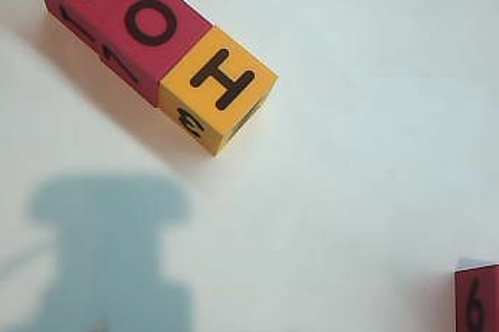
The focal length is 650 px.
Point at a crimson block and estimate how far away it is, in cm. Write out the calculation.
Pixel: (151, 29)
Edges: (115, 8), (177, 60)
Size in pixels = √((177 − 115)² + (60 − 8)²) = 81 px
True size ≈ 4.7 cm
Distance = focal length × true size / size in pixels = 650 × 4.7 / 81 = 37.7 cm
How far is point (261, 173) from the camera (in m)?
0.41
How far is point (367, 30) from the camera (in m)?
0.45
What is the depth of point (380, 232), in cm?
40.6
